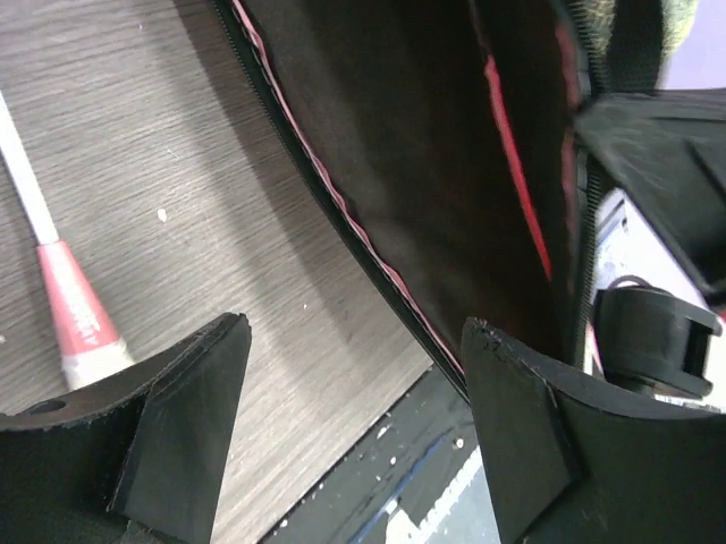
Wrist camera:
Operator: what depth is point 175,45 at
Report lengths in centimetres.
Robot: I'd estimate 20.9 cm.
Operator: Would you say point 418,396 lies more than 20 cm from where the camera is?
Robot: yes
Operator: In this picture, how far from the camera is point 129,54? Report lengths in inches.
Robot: I'd estimate 7.7 in.
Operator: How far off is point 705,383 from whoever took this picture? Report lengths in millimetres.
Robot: 319 mm, roughly.
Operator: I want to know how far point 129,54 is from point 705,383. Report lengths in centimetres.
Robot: 41.2 cm
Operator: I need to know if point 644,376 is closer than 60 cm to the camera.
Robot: yes
